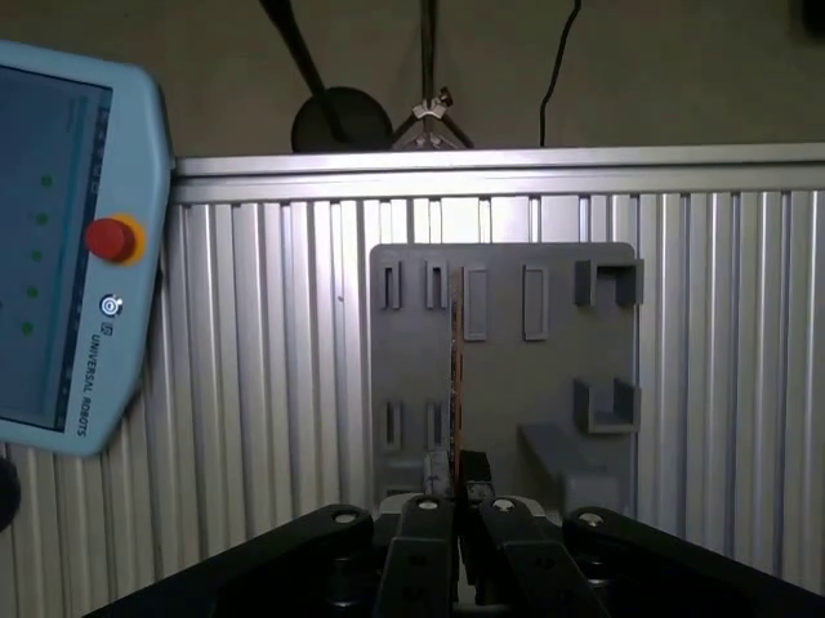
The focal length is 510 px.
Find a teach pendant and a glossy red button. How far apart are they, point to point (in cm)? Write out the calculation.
Teach pendant: pixel (65, 258), depth ≈ 37.4 cm
Glossy red button: pixel (111, 237), depth ≈ 34.8 cm
Offset across the image ≈ 5.2 cm
Depth offset = 37.4 − 34.8 = 2.6 cm
Distance = √(offset across the image² + depth offset²) = √(5.2² + 2.6²) = 5.8 cm
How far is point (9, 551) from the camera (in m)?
0.43
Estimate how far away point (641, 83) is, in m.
1.15
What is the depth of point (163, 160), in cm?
36.4
